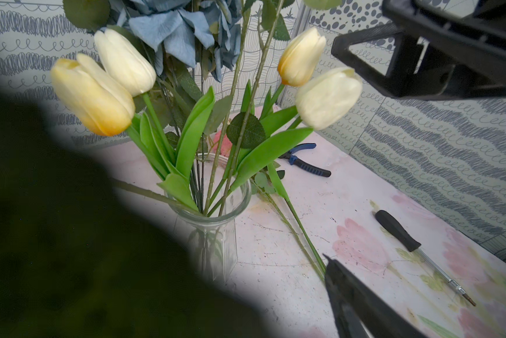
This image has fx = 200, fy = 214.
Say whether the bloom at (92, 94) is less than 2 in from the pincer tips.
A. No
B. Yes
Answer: A
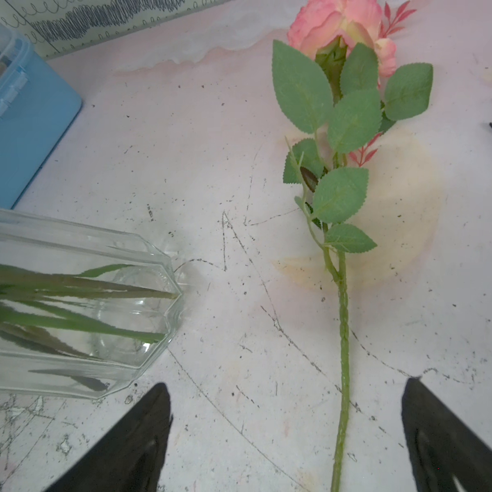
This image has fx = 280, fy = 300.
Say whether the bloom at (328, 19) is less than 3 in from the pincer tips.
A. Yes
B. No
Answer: B
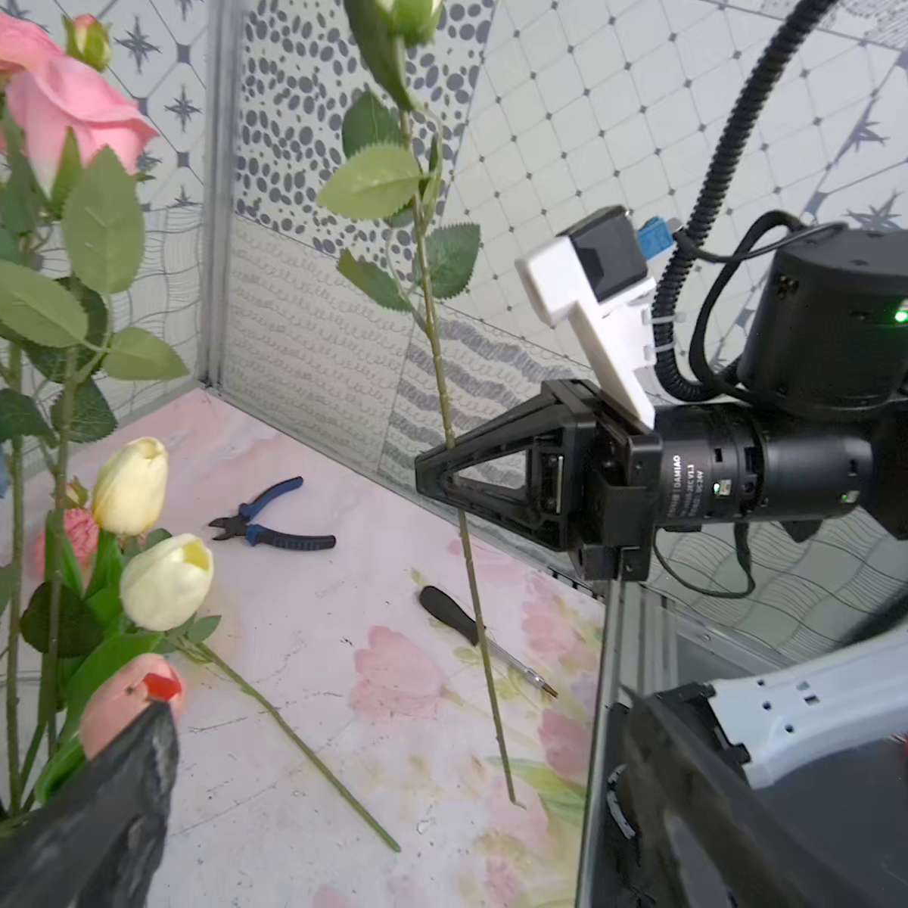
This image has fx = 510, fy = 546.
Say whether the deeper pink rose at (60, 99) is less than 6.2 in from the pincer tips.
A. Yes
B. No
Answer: B
